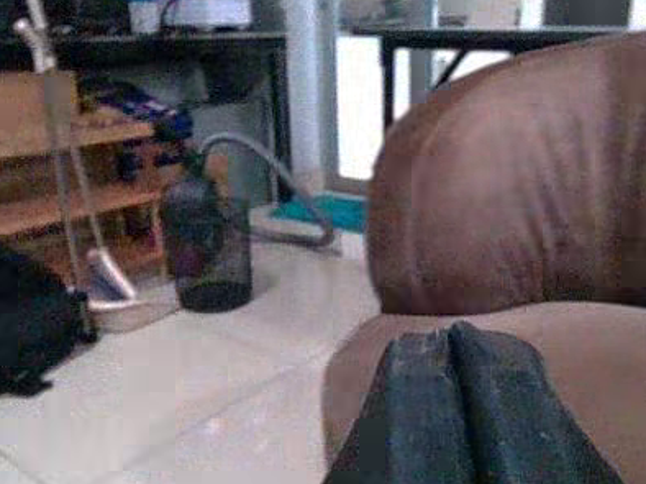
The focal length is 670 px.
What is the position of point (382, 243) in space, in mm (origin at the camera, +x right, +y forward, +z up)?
(73, 788, -3)

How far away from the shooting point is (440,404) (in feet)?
0.230

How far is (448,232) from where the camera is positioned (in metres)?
0.768

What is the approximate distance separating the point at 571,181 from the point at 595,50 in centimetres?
18.7

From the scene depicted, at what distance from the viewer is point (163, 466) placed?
3.574 ft

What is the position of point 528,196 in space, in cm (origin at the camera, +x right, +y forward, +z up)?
(25.2, 79.7, 5.6)

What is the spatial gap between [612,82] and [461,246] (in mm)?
295

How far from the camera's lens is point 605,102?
815mm

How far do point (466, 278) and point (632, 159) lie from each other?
0.836 feet

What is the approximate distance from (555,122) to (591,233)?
0.146 meters

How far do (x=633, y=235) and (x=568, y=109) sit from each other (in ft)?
0.582

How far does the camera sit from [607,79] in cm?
82.4

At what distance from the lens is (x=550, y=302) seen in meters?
0.813

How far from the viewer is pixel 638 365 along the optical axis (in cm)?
60.0

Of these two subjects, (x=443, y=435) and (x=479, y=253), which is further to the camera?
(x=479, y=253)

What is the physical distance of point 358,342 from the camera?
751mm

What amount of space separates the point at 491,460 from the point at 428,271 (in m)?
0.717

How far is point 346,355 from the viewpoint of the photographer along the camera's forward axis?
729mm

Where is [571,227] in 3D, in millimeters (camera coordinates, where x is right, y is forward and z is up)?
(310, 804, 19)

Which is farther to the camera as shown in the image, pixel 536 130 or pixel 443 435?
pixel 536 130
